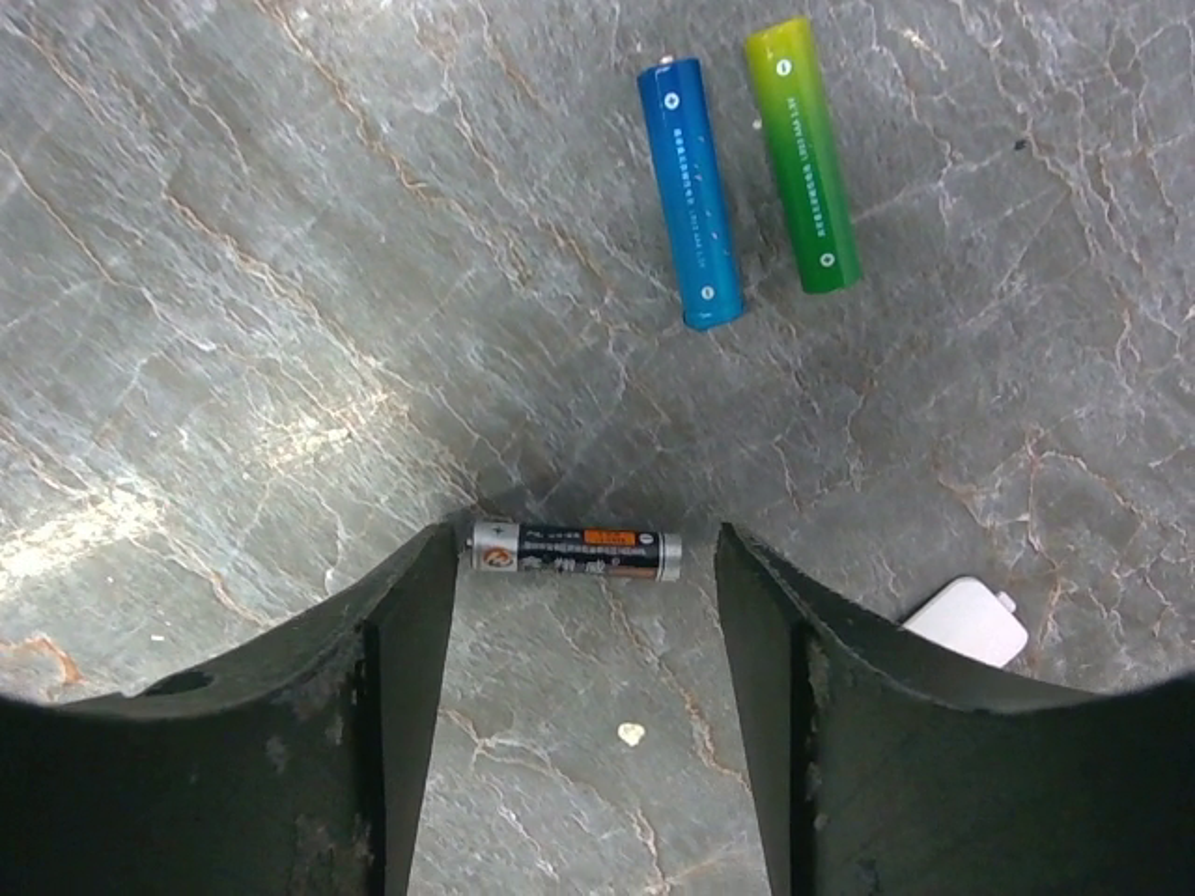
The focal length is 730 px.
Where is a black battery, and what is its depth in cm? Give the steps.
Location: (576, 551)
Opposite edges: (466, 544), (680, 557)
Size in the image = √((680 − 466)² + (557 − 544)²) = 214 px
Real size ≈ 4.4 cm
Depth = focal length × real size ÷ size in the image = 730 × 4.4 ÷ 214 = 15.0 cm
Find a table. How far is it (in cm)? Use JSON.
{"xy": [281, 282], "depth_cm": 13.1}
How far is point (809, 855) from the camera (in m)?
0.087
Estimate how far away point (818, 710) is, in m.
0.083
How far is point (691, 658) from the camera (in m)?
0.168
